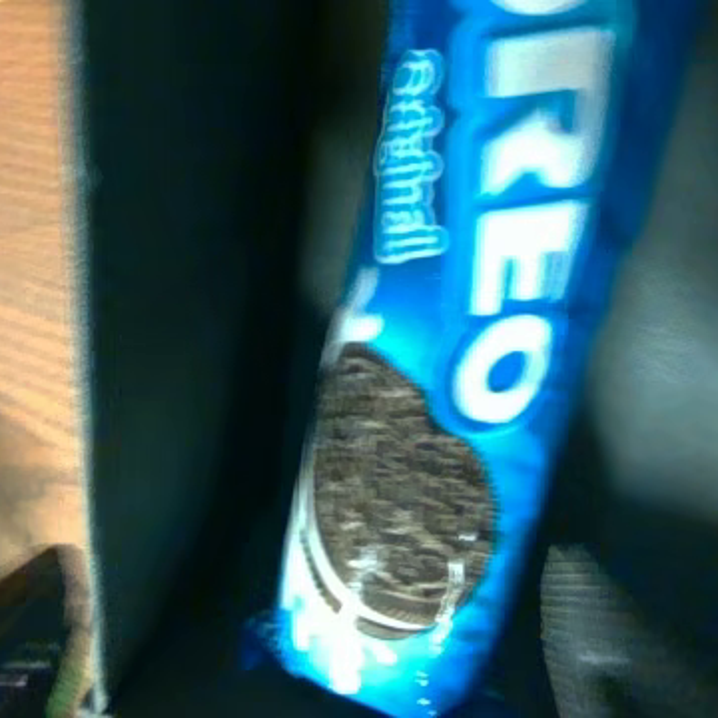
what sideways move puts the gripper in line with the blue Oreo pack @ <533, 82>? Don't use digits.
three centimetres right
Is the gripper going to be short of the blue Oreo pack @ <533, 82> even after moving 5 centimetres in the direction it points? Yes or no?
no
